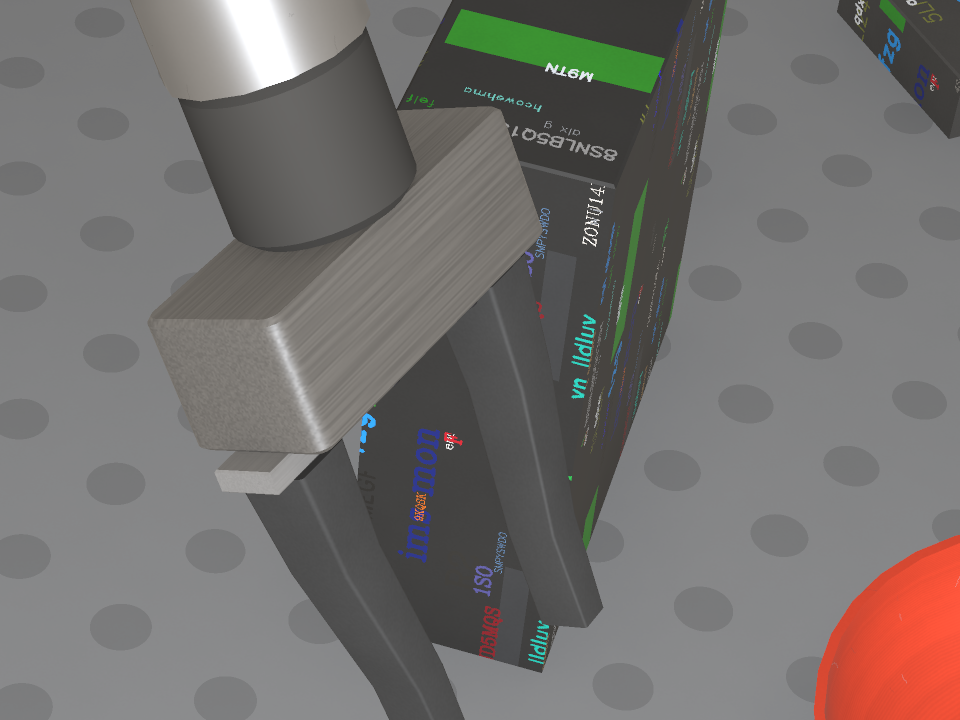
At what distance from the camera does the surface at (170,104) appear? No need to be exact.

105 centimetres

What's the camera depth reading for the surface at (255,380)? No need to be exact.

63 centimetres

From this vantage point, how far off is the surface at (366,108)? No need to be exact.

64 centimetres

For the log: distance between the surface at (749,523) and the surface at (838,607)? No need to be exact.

4 centimetres

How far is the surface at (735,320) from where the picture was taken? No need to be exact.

99 centimetres

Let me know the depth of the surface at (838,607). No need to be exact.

90 centimetres

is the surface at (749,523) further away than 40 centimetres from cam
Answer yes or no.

Yes

